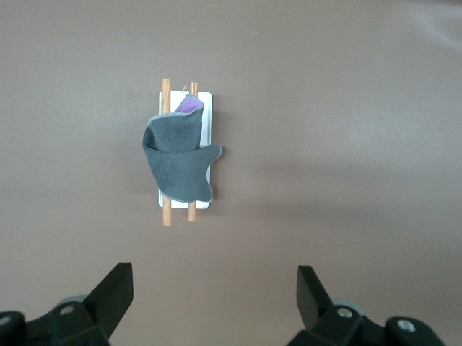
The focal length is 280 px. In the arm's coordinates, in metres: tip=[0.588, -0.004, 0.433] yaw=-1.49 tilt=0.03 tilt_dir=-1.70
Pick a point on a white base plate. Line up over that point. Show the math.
White base plate: pixel (207, 131)
Going straight down, the gripper lands at: (223, 186)
Error right in the image: about -0.029 m
Error up in the image: about 0.116 m
Image right, in the arm's axes = (cos(yaw), sin(yaw)) = (cos(-1.49), sin(-1.49)) = (0.081, -0.997)
Image up, in the arm's axes = (-sin(yaw), cos(yaw)) = (0.997, 0.081)
Move = error right * image right + error up * image up = -0.029 * (0.081, -0.997) + 0.116 * (0.997, 0.081) = (0.113, 0.038) m
New position = tip + move = (0.588, -0.004) + (0.113, 0.038) = (0.701, 0.034) m
Distance to move = sqrt(0.113^2 + 0.038^2) = 0.119 m
Lined up before the move (within 0.02 m)? 0.119 >= 0.02, so no
